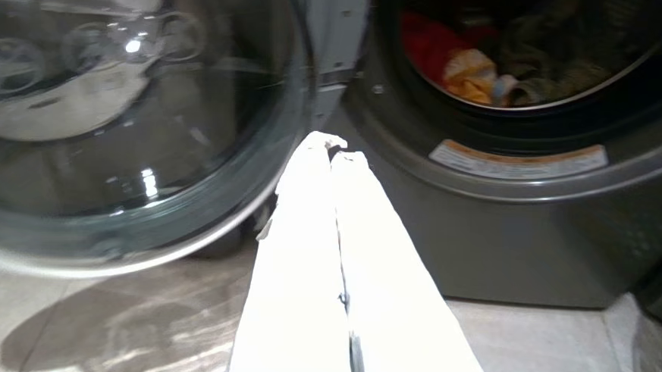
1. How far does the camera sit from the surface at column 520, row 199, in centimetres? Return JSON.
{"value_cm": 72.2}
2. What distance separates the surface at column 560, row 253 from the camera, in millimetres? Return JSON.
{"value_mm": 804}
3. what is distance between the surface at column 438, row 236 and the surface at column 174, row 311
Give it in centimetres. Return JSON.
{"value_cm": 45.9}
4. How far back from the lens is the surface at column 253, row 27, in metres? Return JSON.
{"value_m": 0.470}
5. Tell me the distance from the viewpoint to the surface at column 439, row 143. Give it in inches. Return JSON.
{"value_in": 27.7}
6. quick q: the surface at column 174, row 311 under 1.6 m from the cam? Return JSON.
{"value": true}
